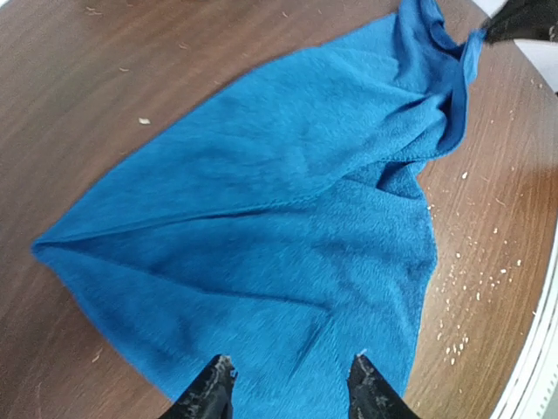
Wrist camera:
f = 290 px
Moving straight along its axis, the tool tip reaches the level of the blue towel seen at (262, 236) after 9.5 cm.
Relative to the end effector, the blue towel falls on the left.
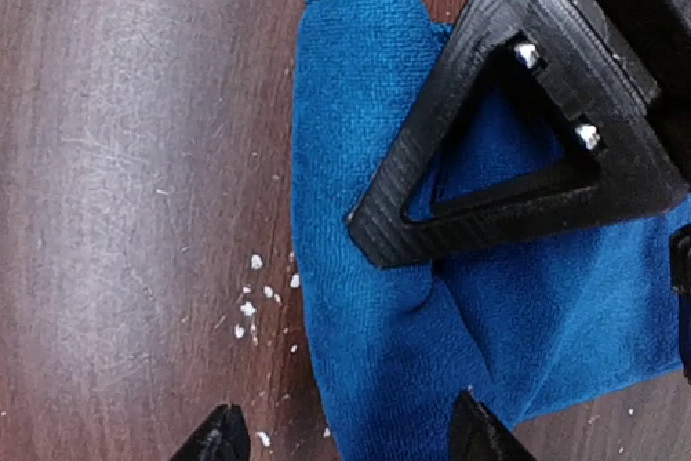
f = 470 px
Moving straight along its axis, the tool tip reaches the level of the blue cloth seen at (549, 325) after 4.0 cm.
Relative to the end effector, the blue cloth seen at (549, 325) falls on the right.
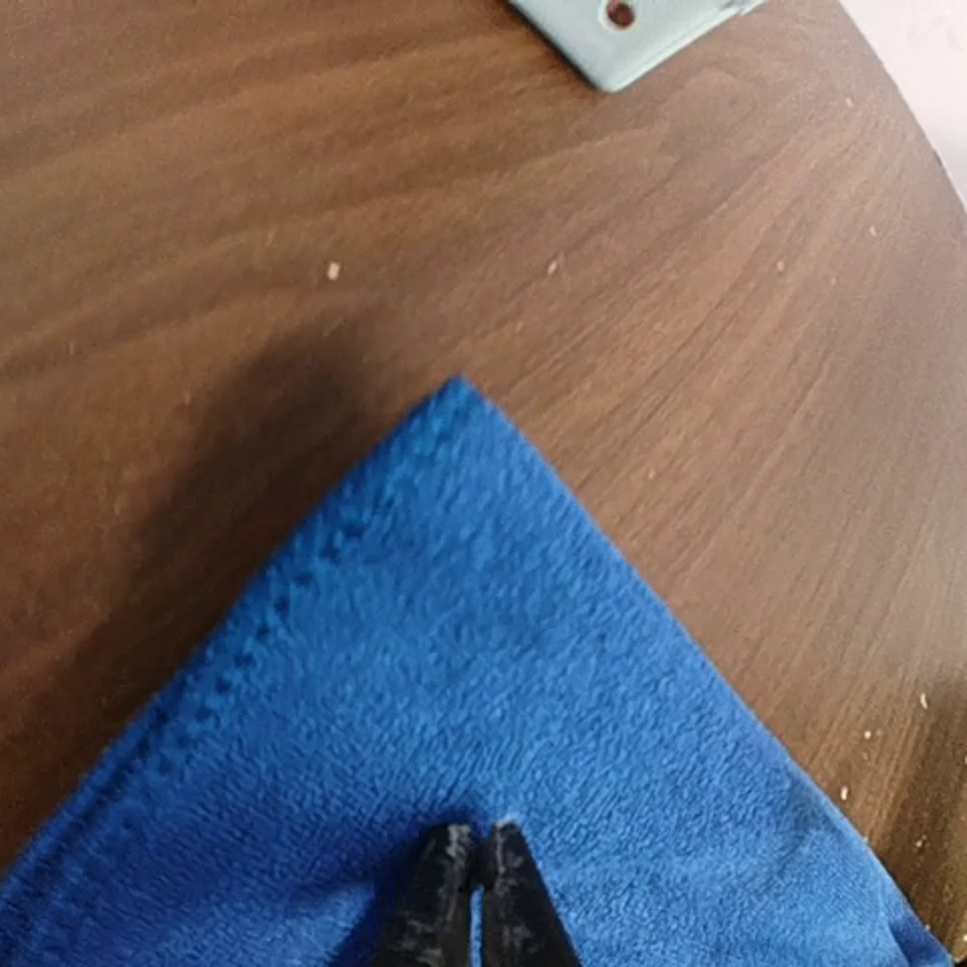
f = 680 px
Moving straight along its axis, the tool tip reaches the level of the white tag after 11.3 cm.
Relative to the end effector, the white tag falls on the right.
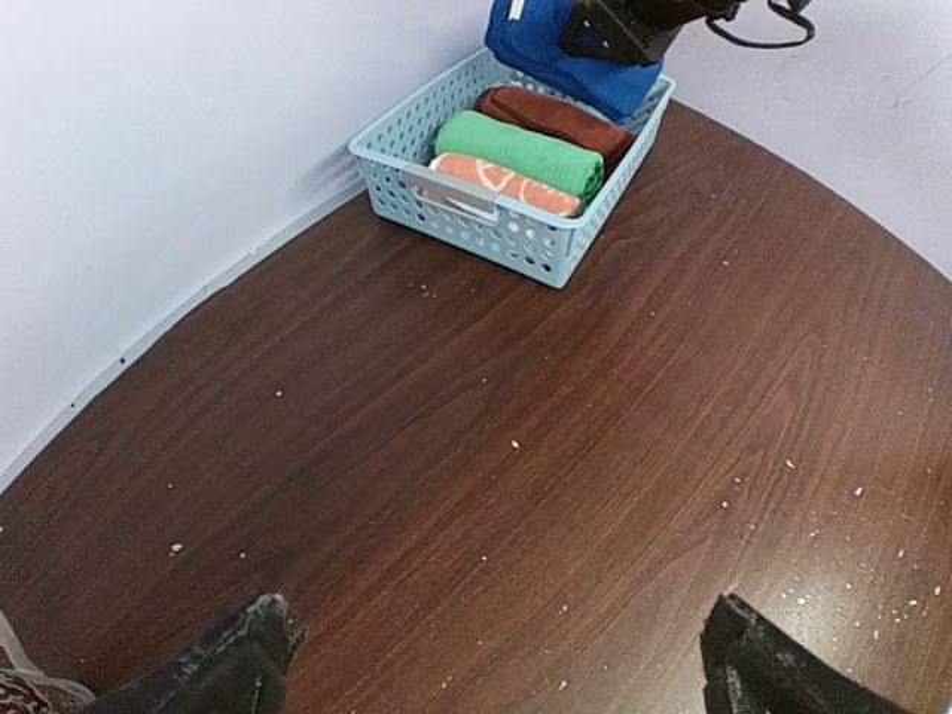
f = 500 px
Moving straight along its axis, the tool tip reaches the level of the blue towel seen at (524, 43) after 37.7 cm.
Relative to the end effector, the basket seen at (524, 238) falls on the right.
